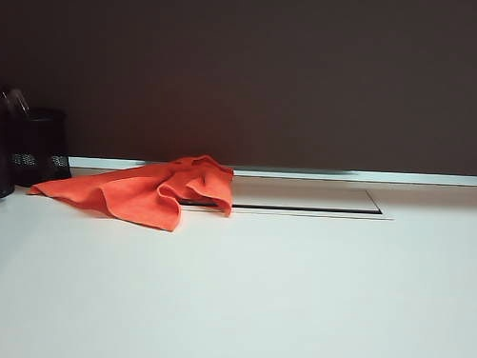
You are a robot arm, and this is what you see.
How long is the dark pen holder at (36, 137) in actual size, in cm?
10.8
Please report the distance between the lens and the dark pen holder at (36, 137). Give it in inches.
24.2
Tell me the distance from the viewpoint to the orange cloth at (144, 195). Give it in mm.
590
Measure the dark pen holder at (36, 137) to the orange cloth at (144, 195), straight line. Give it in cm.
17.9
